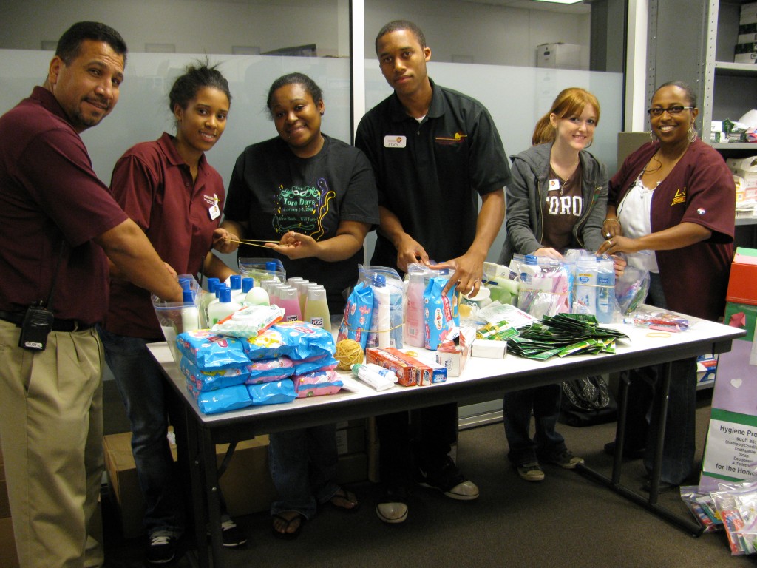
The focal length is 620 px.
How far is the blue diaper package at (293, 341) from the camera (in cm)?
160.6
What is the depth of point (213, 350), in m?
1.537
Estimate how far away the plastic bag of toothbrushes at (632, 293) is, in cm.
245.3
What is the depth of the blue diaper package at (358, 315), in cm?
193.7
